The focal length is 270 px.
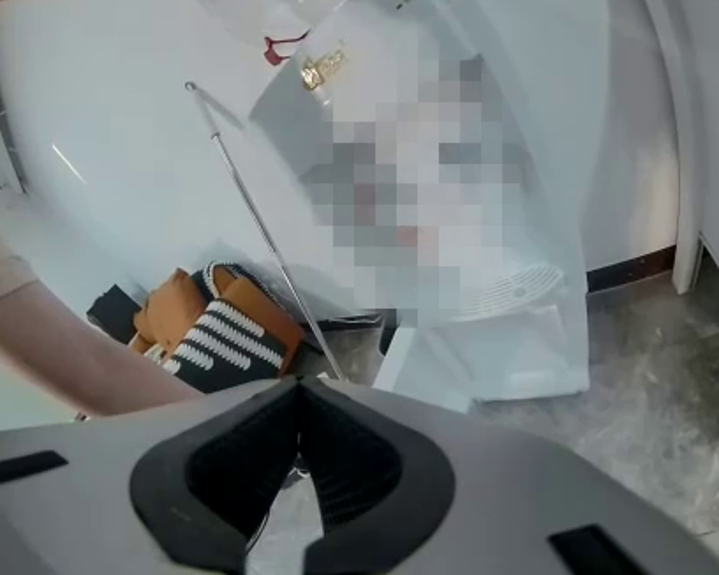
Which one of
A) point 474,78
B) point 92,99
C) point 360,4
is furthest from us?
point 92,99

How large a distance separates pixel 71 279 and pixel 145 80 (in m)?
2.84

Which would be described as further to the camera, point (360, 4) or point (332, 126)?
point (332, 126)

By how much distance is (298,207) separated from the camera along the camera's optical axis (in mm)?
742

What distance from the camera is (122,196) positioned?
0.99m

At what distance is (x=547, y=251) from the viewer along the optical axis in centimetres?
32.9

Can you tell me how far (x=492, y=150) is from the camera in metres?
0.25

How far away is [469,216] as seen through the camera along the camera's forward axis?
33.1 cm

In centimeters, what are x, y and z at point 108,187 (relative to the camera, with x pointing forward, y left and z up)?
(96.6, 133.0, 50.4)

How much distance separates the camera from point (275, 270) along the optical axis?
105.4 cm

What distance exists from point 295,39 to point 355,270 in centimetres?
70.9

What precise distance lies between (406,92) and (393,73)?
21 millimetres

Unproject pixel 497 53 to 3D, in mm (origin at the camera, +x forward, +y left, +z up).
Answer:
(169, -128, 186)

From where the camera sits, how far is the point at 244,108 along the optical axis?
0.52m

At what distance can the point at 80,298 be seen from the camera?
6.276 ft

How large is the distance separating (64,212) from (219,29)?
2.73 m

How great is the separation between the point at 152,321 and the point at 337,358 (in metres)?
1.08

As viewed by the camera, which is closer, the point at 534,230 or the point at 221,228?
the point at 534,230

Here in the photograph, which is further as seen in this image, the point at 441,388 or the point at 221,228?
the point at 221,228

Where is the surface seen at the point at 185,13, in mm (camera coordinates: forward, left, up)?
(330, 365, 625)

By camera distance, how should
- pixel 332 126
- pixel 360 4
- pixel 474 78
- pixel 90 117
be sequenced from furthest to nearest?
1. pixel 90 117
2. pixel 332 126
3. pixel 474 78
4. pixel 360 4

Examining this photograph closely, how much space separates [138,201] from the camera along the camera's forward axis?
3.220 ft

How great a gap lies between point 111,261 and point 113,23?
261.9 cm
